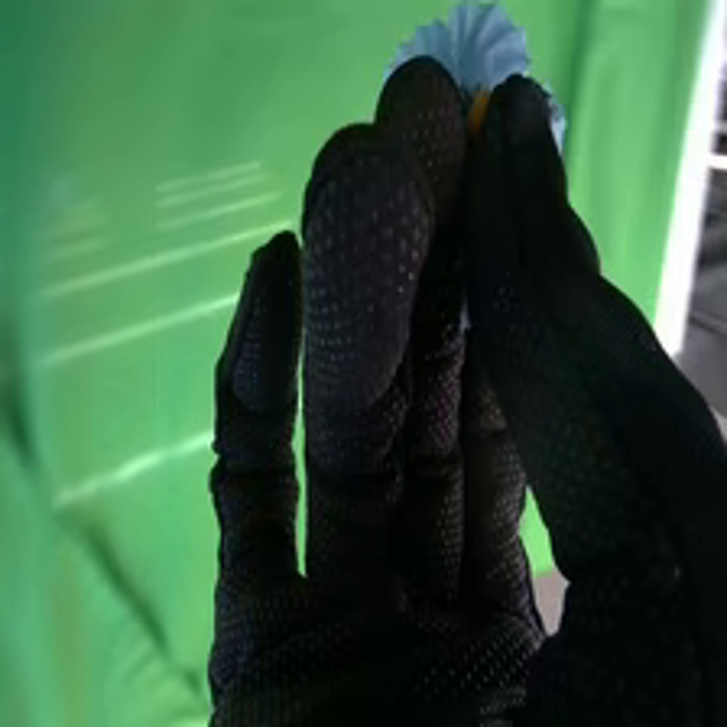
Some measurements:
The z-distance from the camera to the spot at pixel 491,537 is 4.1 inches.
